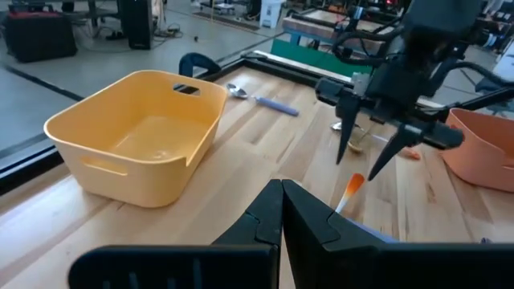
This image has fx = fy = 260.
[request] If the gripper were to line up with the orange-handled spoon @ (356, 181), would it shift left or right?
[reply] right
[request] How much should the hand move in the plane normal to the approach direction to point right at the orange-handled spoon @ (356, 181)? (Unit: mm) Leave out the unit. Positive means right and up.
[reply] [126, -116]
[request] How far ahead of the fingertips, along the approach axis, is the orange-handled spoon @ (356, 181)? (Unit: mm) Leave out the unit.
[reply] 231
